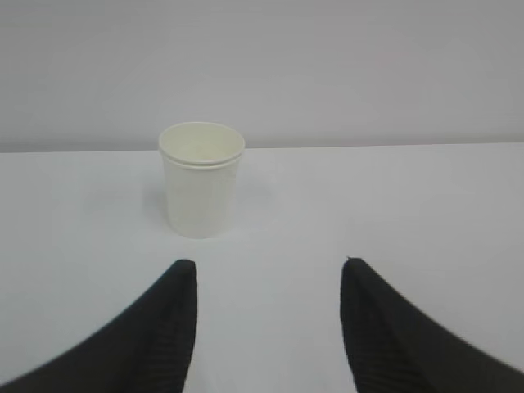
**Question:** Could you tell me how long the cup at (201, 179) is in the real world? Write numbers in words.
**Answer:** ten centimetres

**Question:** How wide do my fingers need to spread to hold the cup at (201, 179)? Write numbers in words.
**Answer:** six centimetres

